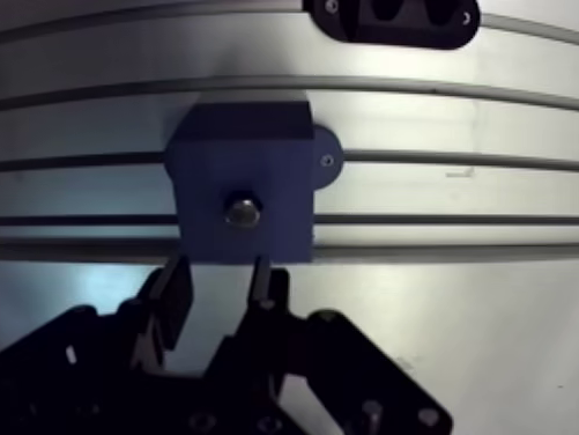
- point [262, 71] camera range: 0.266 meters
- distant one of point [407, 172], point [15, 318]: point [15, 318]
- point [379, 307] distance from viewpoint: 0.349 meters
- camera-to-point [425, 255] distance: 0.330 meters
